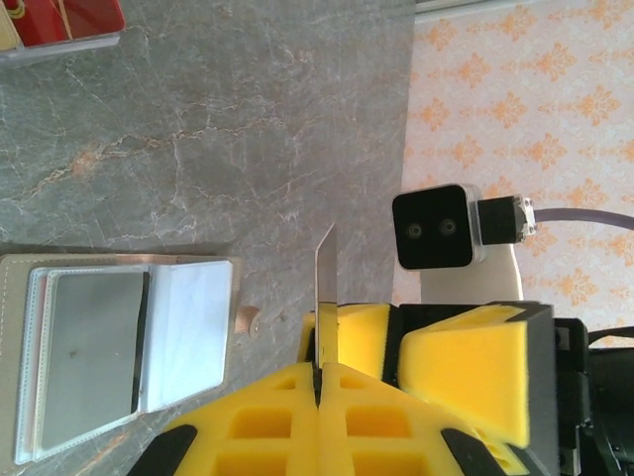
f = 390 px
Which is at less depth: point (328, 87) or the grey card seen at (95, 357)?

The grey card seen at (95, 357).

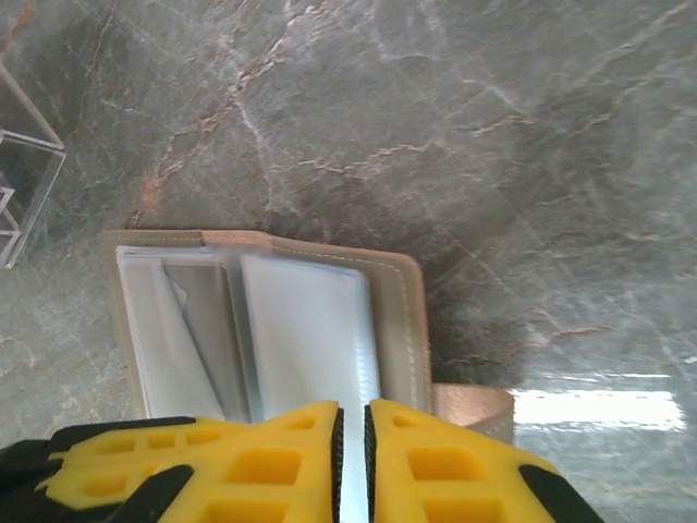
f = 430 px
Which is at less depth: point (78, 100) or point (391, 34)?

Point (391, 34).

